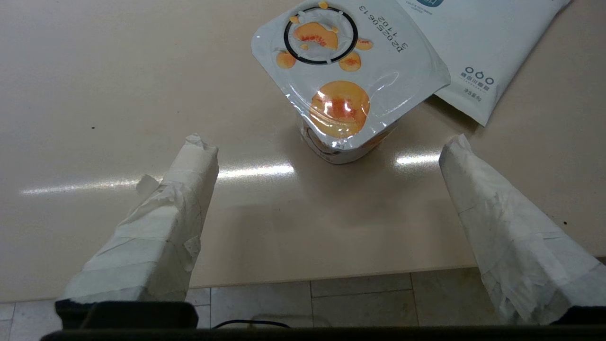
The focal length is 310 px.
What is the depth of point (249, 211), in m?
0.17
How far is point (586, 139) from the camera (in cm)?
16.9
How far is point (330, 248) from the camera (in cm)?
15.8
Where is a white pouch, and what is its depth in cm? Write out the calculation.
Location: (346, 55)
Edge pixels: (293, 105), (411, 19)
Size in pixels = sqrt((411 - 293)^2 + (105 - 19)^2) = 146 px
Real size ≈ 5.9 cm
Depth = focal length * real size / size in pixels = 310 * 5.9 / 146 = 12.5 cm
